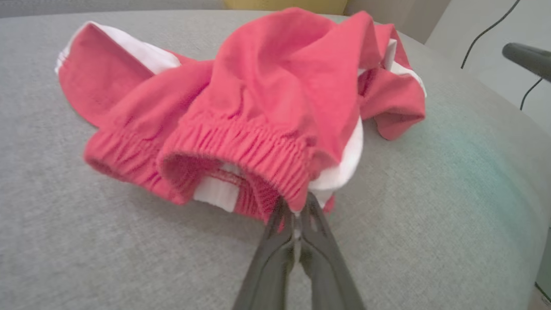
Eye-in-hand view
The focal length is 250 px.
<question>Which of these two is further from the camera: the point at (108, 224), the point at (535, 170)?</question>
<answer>The point at (535, 170).</answer>
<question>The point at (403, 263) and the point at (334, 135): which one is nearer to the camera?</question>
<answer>The point at (334, 135).</answer>
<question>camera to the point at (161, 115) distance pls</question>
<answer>11.7cm.</answer>
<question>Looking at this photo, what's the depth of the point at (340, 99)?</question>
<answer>12.1cm.</answer>
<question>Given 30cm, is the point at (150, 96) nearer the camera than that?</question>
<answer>Yes.</answer>
